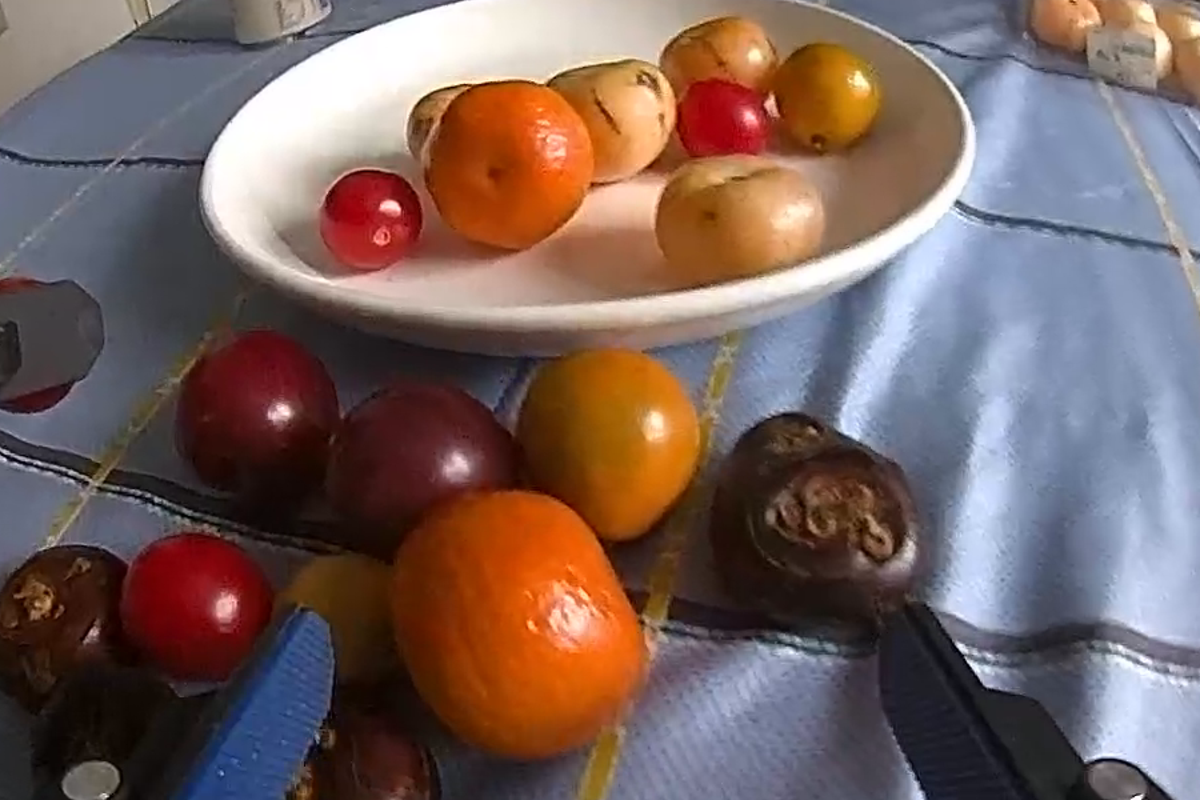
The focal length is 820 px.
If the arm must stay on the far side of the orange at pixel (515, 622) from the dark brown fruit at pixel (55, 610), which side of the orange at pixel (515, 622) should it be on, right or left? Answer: right
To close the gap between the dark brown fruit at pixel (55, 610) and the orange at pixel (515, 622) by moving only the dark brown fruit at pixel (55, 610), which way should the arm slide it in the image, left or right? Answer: right
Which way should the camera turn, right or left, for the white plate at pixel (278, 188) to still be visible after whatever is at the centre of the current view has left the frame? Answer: left
